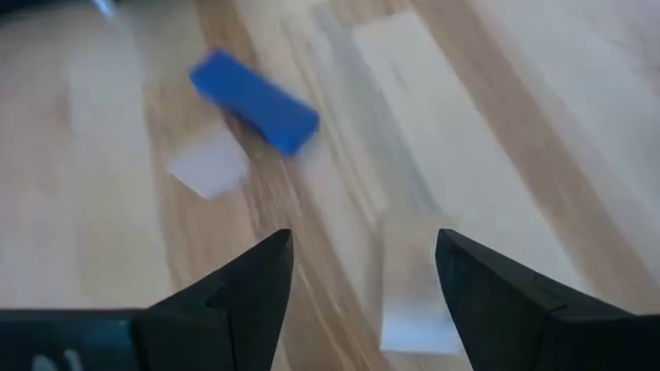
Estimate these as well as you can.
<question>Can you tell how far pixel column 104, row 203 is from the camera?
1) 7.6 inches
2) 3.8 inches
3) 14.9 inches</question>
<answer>1</answer>
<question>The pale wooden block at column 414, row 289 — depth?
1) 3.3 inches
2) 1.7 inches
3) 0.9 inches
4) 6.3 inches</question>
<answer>4</answer>
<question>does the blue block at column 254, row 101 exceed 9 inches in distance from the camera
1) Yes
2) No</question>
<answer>2</answer>
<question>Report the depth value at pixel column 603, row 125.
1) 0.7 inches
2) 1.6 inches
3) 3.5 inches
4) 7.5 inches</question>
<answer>4</answer>
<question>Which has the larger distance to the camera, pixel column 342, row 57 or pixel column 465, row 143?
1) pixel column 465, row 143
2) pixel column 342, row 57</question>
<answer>2</answer>
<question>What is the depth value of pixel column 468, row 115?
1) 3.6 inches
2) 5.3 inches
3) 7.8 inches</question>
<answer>3</answer>
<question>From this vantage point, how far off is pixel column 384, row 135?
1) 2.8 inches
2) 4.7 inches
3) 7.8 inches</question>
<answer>3</answer>
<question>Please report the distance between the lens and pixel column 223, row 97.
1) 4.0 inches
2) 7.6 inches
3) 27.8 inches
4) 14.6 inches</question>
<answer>2</answer>
